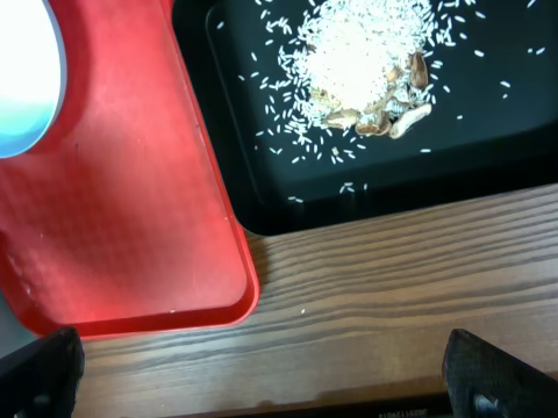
Can you tell me which is farther away, pixel (493, 397) or pixel (293, 357)? Answer: pixel (293, 357)
closer to camera: pixel (0, 203) or pixel (233, 91)? Answer: pixel (233, 91)
Is pixel (108, 223) further away from the camera than pixel (466, 33)? Answer yes or no. Answer: yes
In this picture, how far from the camera is pixel (413, 251)? Answer: 322 millimeters
Say how far pixel (0, 203) is from pixel (466, 33). Answer: 449 millimeters
